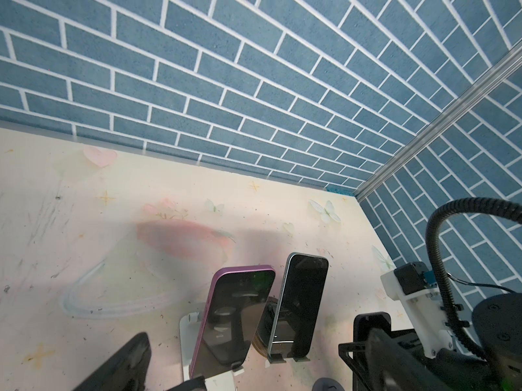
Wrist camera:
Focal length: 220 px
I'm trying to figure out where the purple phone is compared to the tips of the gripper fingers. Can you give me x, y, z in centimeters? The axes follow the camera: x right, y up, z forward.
(-1.8, -2.4, 12.4)
